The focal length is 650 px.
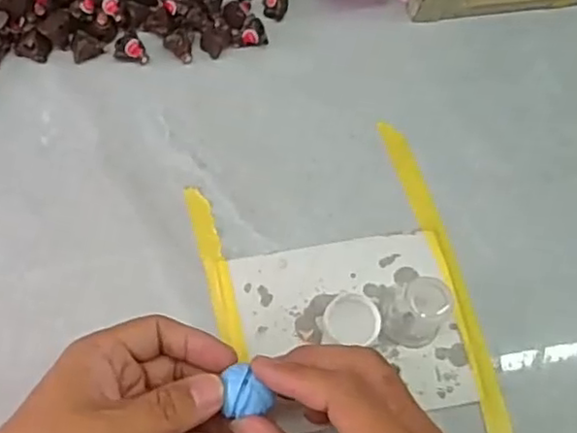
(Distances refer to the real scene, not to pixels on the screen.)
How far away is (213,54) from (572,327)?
0.293 m

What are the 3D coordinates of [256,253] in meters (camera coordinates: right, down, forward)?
(-0.023, 0.023, 0.409)

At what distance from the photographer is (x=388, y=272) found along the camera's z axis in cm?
41.3

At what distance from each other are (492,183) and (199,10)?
9.05 inches

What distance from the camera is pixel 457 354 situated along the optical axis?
0.400 metres

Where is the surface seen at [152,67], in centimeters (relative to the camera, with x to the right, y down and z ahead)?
(-9.7, -10.5, 44.6)

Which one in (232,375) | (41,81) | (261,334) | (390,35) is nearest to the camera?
(232,375)

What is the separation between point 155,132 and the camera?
430mm

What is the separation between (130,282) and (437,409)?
196 mm

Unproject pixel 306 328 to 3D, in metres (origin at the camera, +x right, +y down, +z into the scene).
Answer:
(0.008, 0.067, 0.392)

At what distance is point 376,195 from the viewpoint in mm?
438

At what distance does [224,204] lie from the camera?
420mm

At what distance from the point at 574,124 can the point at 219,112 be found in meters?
0.244

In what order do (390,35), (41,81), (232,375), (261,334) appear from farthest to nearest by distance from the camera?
(390,35) > (41,81) > (261,334) > (232,375)

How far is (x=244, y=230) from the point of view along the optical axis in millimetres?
415

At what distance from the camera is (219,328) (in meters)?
0.389

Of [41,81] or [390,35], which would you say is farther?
[390,35]

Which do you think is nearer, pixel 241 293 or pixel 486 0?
pixel 241 293

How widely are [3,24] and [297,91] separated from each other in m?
0.206

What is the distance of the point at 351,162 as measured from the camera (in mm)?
445

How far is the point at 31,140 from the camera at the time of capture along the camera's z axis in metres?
0.416

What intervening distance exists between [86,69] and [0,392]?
0.223 metres

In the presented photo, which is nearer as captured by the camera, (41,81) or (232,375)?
(232,375)
